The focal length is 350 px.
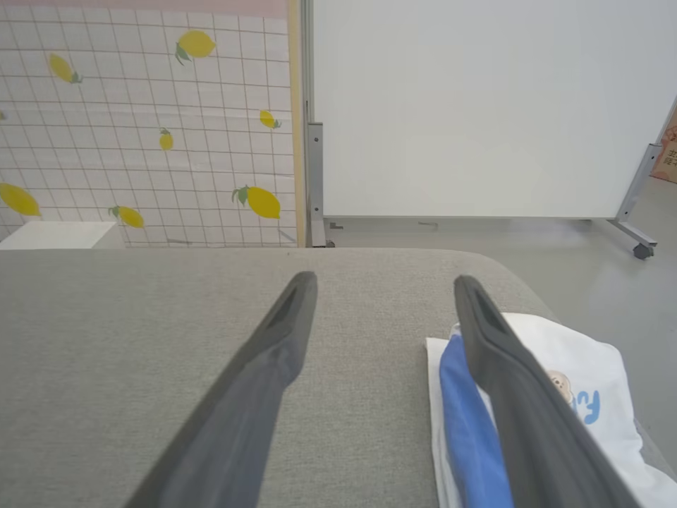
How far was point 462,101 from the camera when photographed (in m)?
0.976

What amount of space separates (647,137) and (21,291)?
1559 mm

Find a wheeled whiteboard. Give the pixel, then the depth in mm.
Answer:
(501, 106), 983 mm

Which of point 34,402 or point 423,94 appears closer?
point 34,402

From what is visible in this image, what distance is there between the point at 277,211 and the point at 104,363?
68.4 centimetres

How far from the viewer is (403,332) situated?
331 mm

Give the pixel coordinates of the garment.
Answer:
[585,381]

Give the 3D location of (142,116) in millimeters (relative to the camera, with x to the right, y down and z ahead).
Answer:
(-431, -306, 809)

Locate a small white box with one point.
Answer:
[55, 236]

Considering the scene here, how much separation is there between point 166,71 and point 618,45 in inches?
46.75

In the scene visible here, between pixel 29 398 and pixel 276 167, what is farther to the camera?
pixel 276 167

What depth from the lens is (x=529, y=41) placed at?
0.894 metres

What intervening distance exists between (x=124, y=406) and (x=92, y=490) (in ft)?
0.183

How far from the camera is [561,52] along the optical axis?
909mm

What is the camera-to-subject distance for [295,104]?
0.809 meters

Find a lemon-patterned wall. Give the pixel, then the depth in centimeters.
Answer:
(98, 120), 81.0 centimeters

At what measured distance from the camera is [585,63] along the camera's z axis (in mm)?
924

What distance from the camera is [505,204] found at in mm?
1160

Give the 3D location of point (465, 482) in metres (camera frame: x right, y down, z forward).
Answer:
(0.072, 0.131, 0.192)

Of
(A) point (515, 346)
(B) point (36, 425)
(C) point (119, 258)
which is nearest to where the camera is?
(A) point (515, 346)

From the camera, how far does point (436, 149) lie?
3.439ft
